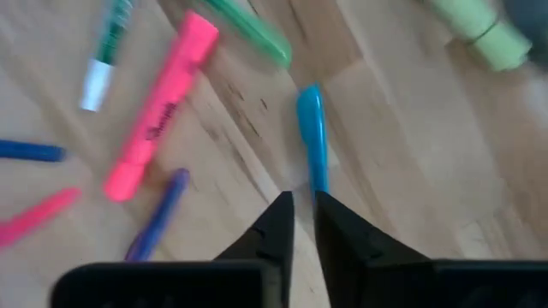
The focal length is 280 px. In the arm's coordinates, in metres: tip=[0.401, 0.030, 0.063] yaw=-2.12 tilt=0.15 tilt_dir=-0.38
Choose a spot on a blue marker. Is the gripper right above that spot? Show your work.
Blue marker: pixel (311, 115)
Spot straight below the gripper: (298, 159)
Offset right in the picture ≈ 0.007 m
Offset up in the picture ≈ 0.029 m
Picture right, in the arm's axes = (cos(yaw), sin(yaw)) = (cos(-2.12), sin(-2.12)) = (-0.522, -0.853)
Picture up, in the arm's axes = (-sin(yaw), cos(yaw)) = (0.853, -0.522)
Move = offset right × picture right + offset up × picture up = 0.007 × (-0.522, -0.853) + 0.029 × (0.853, -0.522) = (0.021, -0.021) m
New position = tip + move = (0.401, 0.030) + (0.021, -0.021) = (0.422, 0.009) m
Distance to move = √(0.021² + (-0.021)²) = 0.030 m
Lined up (within 0.02 m)? 0.030 ≥ 0.02, so no
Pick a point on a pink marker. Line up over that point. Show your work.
Pink marker: pixel (199, 33)
Spot straight below the gripper: (298, 159)
Offset right in the picture ≈ -0.056 m
Offset up in the picture ≈ 0.074 m
Picture right, in the arm's axes = (cos(yaw), sin(yaw)) = (cos(-2.12), sin(-2.12)) = (-0.522, -0.853)
Picture up, in the arm's axes = (-sin(yaw), cos(yaw)) = (0.853, -0.522)
Move = offset right × picture right + offset up × picture up = -0.056 × (-0.522, -0.853) + 0.074 × (0.853, -0.522) = (0.092, 0.009) m
New position = tip + move = (0.401, 0.030) + (0.092, 0.009) = (0.493, 0.039) m
Distance to move = √(0.092² + 0.009²) = 0.092 m
Lined up before moving (within 0.02 m)? 0.092 ≥ 0.02, so no
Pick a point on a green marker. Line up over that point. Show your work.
Green marker: pixel (101, 62)
Spot straight below the gripper: (298, 159)
Offset right in the picture ≈ -0.114 m
Offset up in the picture ≈ 0.059 m
Picture right, in the arm's axes = (cos(yaw), sin(yaw)) = (cos(-2.12), sin(-2.12)) = (-0.522, -0.853)
Picture up, in the arm's axes = (-sin(yaw), cos(yaw)) = (0.853, -0.522)
Move = offset right × picture right + offset up × picture up = -0.114 × (-0.522, -0.853) + 0.059 × (0.853, -0.522) = (0.110, 0.066) m
New position = tip + move = (0.401, 0.030) + (0.110, 0.066) = (0.511, 0.096) m
Distance to move = √(0.110² + 0.066²) = 0.128 m
Lined up before moving (within 0.02 m)? 0.128 ≥ 0.02, so no
